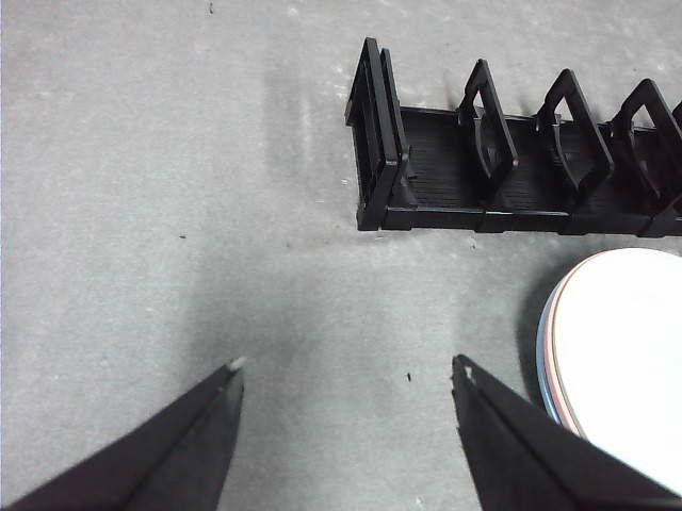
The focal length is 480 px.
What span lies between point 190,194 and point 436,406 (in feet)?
0.744

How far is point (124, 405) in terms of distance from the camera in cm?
27.7

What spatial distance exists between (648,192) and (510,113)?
14.0 cm

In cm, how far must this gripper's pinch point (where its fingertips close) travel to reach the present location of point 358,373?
19.6

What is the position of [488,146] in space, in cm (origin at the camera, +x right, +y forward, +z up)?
(11.9, 41.5, 9.4)

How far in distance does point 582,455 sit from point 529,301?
30.7 cm

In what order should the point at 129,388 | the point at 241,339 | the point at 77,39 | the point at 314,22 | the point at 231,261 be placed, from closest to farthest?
the point at 129,388 → the point at 241,339 → the point at 231,261 → the point at 77,39 → the point at 314,22

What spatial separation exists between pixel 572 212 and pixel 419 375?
186 mm

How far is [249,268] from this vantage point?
33.3cm

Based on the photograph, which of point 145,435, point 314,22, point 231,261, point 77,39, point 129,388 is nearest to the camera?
point 145,435

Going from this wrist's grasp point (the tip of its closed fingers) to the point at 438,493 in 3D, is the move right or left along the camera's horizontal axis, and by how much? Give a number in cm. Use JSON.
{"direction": "right", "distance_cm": 5.2}

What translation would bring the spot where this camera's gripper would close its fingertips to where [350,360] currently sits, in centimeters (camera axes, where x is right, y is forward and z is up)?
(0.0, 19.3, -3.9)

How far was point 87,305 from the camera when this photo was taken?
300 mm

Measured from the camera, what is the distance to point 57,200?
1.082 ft

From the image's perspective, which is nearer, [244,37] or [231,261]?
[231,261]

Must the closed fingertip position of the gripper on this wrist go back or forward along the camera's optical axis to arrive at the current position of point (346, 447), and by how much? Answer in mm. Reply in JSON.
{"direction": "forward", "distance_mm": 167}

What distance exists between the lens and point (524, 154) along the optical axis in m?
0.426

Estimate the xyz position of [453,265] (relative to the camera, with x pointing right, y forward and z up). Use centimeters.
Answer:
(8.0, 36.9, -0.7)

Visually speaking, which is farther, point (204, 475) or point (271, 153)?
point (271, 153)

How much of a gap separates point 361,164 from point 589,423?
24.6cm

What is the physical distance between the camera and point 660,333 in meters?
0.375

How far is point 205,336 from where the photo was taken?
30.5 centimetres

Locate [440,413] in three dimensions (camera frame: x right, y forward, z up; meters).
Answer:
(0.059, 0.311, -0.101)

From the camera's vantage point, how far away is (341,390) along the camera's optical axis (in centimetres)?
30.6

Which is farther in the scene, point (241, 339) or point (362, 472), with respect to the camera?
point (241, 339)

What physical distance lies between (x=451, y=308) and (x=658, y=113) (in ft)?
0.784

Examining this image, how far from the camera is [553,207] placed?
400 millimetres
